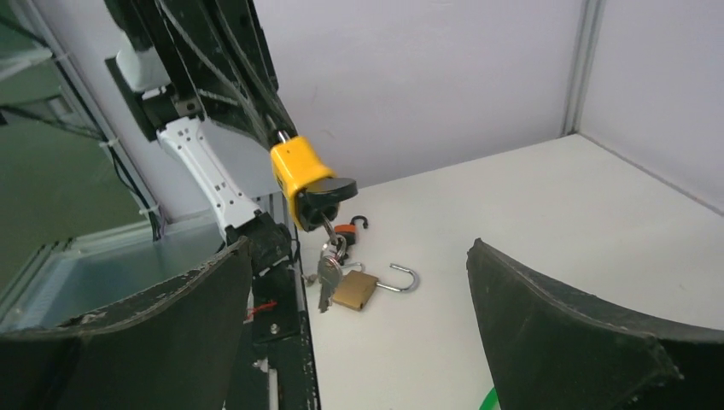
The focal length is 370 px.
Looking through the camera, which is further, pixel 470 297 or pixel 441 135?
pixel 441 135

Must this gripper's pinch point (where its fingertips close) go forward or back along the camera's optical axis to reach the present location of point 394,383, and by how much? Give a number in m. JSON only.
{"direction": "forward", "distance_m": 0.314}

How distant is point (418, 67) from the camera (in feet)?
2.571

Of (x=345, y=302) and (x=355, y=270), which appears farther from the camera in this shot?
(x=355, y=270)

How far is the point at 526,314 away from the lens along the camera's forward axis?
0.094 m

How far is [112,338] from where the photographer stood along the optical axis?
0.063m

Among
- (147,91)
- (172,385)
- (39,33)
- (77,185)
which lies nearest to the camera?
(172,385)

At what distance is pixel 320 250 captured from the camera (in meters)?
0.685

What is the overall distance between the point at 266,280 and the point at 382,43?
509mm

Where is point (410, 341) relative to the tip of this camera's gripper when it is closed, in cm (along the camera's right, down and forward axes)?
(6.4, 17.1, 35.9)

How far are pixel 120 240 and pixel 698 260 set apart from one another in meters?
1.069

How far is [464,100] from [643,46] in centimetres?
34.5

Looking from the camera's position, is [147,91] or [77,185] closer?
[147,91]

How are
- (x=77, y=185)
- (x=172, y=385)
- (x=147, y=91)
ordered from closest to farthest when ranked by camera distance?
(x=172, y=385) < (x=147, y=91) < (x=77, y=185)

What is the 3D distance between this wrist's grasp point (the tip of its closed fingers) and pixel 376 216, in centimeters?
59.7

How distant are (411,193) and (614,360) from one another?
2.407ft

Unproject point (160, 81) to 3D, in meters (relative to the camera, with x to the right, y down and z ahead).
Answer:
(-0.261, -0.158, 0.467)

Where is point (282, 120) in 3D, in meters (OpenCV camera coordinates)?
(-0.050, -0.052, 0.223)

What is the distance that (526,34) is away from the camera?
0.793 meters

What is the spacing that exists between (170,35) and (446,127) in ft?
2.383

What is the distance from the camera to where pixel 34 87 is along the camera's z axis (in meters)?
0.622

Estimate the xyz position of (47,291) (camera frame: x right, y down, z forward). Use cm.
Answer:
(-60.9, 16.5, 69.8)

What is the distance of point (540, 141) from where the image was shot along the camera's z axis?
3.147ft

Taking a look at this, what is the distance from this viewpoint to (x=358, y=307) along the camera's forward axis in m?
0.555

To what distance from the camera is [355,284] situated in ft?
1.928

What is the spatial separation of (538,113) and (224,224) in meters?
0.784

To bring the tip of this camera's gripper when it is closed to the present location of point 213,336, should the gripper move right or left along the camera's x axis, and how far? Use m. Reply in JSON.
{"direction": "left", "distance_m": 0.042}
